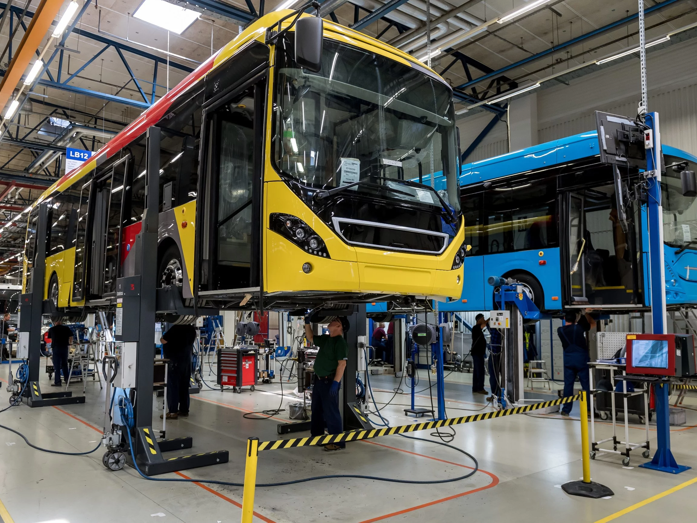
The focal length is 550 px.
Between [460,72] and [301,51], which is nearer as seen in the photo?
[301,51]

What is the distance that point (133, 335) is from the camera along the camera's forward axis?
5624 mm

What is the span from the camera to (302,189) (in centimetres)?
442

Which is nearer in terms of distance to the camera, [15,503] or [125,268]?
[15,503]

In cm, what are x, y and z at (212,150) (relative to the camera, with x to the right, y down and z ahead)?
(-133, -108, 533)

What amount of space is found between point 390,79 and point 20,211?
23.7 m

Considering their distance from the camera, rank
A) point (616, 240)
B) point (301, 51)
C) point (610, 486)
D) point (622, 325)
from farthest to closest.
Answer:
1. point (622, 325)
2. point (616, 240)
3. point (610, 486)
4. point (301, 51)

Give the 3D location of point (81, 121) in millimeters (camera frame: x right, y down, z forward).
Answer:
(-8572, -4510, 17563)

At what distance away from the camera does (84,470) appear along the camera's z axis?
18.0ft

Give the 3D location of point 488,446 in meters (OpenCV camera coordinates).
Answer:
(1.69, 2.24, 6.70)

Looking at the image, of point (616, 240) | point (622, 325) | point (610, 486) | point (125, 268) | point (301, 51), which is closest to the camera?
point (301, 51)

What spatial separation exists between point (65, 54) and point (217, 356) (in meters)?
8.40

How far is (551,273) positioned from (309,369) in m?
4.44

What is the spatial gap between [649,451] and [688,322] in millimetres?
6853

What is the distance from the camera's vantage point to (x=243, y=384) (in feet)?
40.7

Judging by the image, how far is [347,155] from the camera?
4.74 meters

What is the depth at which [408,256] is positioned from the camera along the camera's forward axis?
16.0ft

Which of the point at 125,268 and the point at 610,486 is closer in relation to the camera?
the point at 610,486

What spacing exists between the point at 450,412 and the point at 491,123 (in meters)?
11.3

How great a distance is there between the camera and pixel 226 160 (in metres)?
5.27

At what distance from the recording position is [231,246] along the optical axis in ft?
16.4

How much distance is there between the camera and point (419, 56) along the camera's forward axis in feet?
37.9

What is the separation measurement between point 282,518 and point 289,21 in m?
4.05
